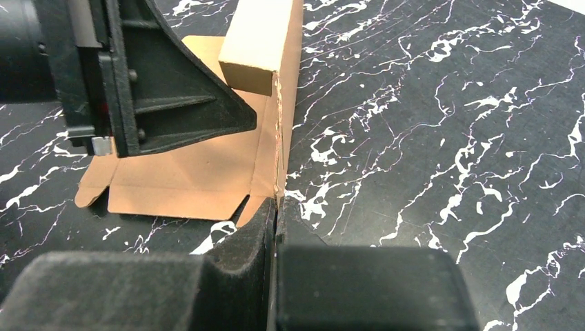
Query: How far does point 521,61 lie from the point of view of this shot?
(1) 11.6 centimetres
(2) 19.6 centimetres
(3) 33.3 centimetres
(4) 56.5 centimetres
Result: 3
Query: Point 433,201 from point 336,219, distance?
(1) 4.4 centimetres
(2) 2.3 centimetres
(3) 16.2 centimetres
(4) 8.4 centimetres
Result: 4
Query: please estimate depth for point 433,201
(1) 25.3 centimetres
(2) 52.5 centimetres
(3) 12.2 centimetres
Result: 1
Query: How far away from the viewer does point 303,105 sit?
(1) 147.7 centimetres
(2) 31.5 centimetres
(3) 68.2 centimetres
Result: 2
Query: So is point 336,219 further from the camera than 20 centimetres, would you say?
(1) Yes
(2) No
Result: 1
Query: Depth to point 219,178, please.
(1) 27.4 centimetres
(2) 12.8 centimetres
Result: 1
Query: How far from point 85,203 is point 521,61?
(1) 26.2 centimetres
(2) 47.2 centimetres
Result: 2
Query: Report the depth value at point 201,302.
(1) 6.0 centimetres
(2) 3.4 centimetres
(3) 1.9 centimetres
(4) 1.1 centimetres
Result: 2
